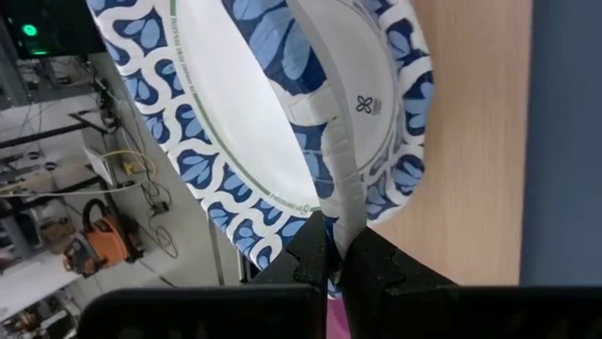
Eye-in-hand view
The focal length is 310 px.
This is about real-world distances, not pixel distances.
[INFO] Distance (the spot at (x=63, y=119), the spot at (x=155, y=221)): 1.01 meters
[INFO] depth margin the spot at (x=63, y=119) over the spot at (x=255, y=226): 2.06 meters
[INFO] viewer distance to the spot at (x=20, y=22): 1.50 meters
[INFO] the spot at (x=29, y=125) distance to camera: 2.12 meters
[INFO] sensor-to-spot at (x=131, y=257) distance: 2.77 meters
